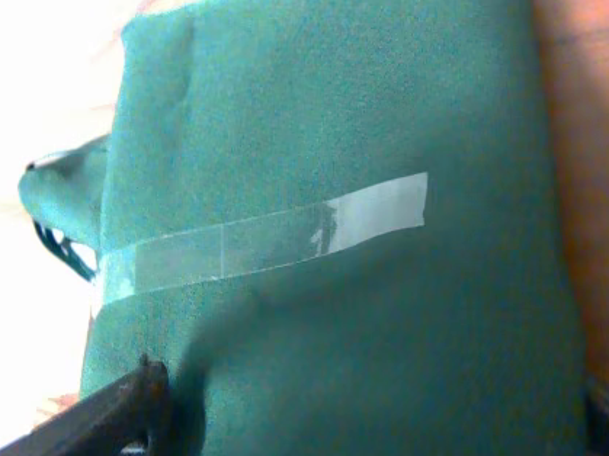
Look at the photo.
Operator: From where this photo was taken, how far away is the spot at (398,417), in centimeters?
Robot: 7.7 cm.
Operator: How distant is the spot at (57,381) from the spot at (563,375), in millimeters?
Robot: 216 mm.
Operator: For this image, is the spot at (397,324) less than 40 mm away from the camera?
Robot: Nope.
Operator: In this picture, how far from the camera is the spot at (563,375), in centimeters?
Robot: 7.4 cm.
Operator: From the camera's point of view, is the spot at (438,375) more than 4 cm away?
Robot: Yep.
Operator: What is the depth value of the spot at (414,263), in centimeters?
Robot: 8.6 cm.
